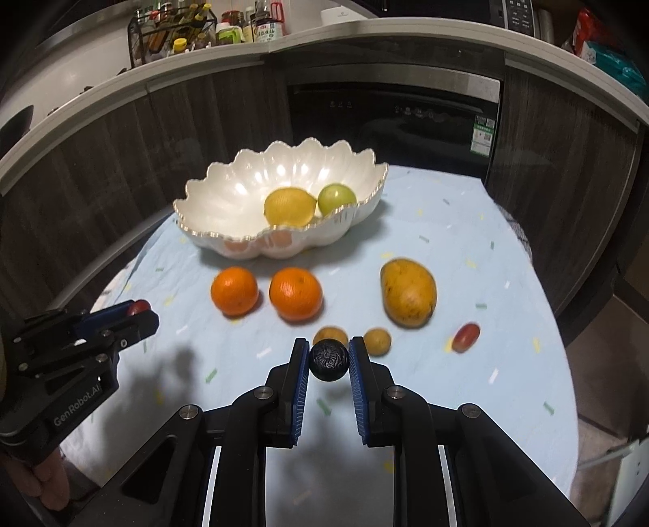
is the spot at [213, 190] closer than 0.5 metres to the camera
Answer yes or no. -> Yes
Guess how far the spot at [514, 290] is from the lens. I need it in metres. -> Approximately 0.21 metres.
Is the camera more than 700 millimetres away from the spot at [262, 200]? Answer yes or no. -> No
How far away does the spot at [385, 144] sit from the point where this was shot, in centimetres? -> Looks like 54 centimetres.
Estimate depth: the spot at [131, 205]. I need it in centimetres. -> I'd estimate 45 centimetres.
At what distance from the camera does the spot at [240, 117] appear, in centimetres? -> About 57 centimetres.
